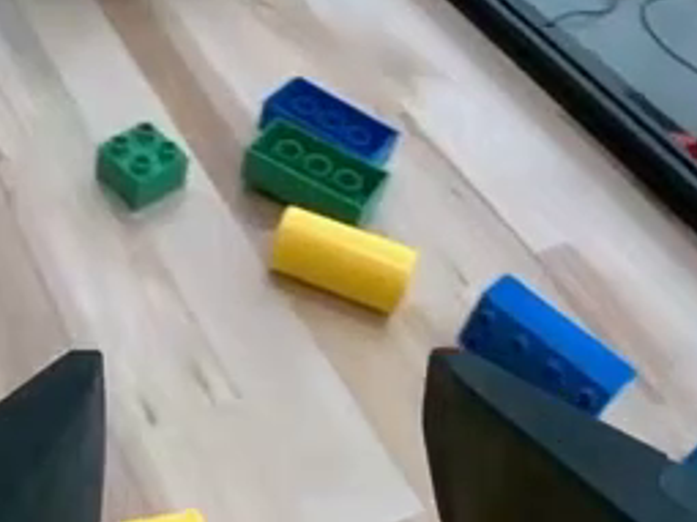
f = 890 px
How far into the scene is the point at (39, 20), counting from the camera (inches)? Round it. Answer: 19 in
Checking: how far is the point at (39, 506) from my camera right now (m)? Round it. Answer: 0.07 m
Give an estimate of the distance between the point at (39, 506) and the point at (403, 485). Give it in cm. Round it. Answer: 29 cm
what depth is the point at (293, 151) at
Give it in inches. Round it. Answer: 17 in
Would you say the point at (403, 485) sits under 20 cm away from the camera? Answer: no
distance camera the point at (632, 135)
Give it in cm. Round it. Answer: 52 cm
